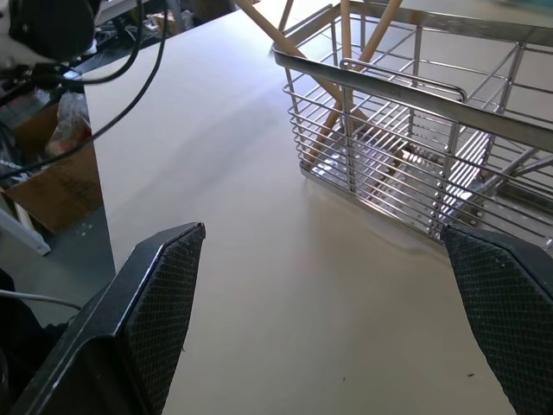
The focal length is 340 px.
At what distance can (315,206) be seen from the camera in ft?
1.081

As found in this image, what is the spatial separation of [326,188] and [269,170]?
0.070m

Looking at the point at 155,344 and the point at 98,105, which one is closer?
the point at 155,344

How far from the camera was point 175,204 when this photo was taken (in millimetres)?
373

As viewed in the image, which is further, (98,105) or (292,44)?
(98,105)

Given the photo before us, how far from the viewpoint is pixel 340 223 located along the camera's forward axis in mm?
310

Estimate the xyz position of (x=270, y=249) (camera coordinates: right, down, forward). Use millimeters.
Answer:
(-1, 38, 308)

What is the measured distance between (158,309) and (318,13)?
27.0cm

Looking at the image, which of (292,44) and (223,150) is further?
(223,150)

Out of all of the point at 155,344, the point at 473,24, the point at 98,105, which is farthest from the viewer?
the point at 98,105

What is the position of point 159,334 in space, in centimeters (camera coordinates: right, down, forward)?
(-2.3, 2.5, 6.8)

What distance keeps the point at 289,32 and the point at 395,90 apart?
0.365ft

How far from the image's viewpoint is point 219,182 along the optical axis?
1.247 ft

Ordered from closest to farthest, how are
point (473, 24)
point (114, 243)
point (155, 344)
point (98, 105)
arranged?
point (155, 344)
point (473, 24)
point (114, 243)
point (98, 105)

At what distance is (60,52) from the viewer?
0.814ft

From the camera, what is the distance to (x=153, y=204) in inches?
15.03

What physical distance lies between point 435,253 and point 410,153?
104mm

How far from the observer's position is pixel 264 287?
0.284m

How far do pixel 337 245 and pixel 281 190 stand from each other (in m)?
0.090

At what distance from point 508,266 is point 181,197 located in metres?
0.342

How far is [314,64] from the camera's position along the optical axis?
0.733ft

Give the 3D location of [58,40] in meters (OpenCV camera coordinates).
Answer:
(-0.155, -0.121, 0.244)

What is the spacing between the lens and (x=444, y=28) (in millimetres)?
227
